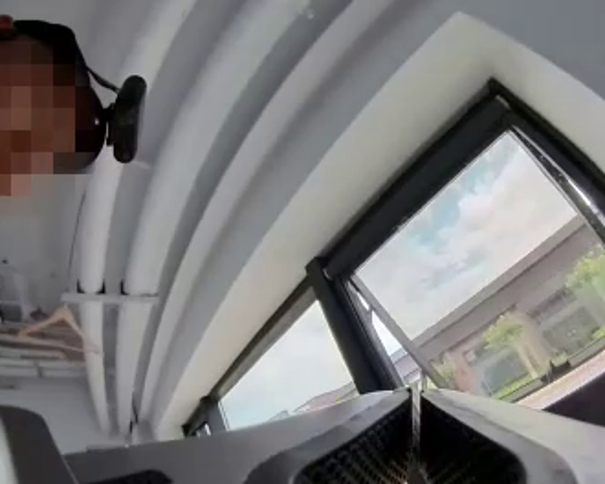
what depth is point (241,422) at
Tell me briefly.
Looks like 1824 millimetres.
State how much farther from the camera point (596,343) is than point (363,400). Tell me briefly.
Point (596,343) is 413 millimetres farther back.
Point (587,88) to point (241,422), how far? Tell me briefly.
Straight line: 2356 millimetres.
